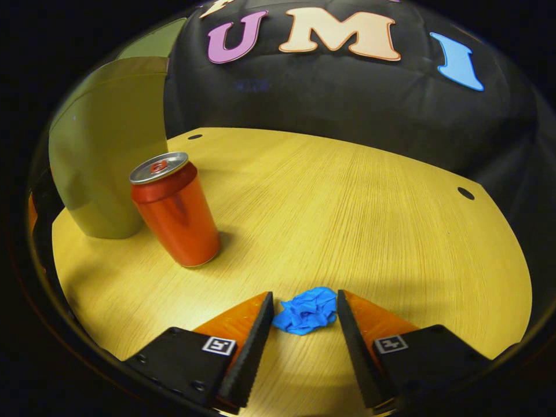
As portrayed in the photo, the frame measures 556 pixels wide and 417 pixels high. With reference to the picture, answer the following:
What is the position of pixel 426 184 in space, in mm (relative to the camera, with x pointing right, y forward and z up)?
(301, 283, 61)

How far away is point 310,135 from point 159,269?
55.6 centimetres

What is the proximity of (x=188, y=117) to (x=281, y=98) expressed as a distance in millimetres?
483

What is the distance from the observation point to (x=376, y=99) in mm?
361

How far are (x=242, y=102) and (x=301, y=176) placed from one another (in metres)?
0.485

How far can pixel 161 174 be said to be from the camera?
0.105m

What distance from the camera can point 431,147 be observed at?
0.357 meters

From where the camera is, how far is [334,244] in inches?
7.17

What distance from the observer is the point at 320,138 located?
19.81 inches

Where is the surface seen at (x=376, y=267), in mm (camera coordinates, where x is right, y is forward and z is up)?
(95, 153, -66)

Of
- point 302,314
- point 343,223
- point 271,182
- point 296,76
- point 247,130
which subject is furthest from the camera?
point 247,130

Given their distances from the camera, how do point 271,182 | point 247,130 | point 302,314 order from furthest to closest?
point 247,130, point 271,182, point 302,314

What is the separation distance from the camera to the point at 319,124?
49.6 centimetres

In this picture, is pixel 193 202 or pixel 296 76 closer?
pixel 193 202

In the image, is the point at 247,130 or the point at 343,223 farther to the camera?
the point at 247,130

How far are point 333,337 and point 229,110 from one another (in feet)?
2.553

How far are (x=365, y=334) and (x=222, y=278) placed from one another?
5.18 inches

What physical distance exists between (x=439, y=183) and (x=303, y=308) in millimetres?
409

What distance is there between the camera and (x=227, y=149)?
44.0 centimetres

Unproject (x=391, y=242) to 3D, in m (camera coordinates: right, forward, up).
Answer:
(0.127, 0.176, -0.044)

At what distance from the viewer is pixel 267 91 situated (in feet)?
1.612

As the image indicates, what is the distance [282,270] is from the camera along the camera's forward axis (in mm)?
161

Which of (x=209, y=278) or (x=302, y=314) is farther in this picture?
(x=209, y=278)
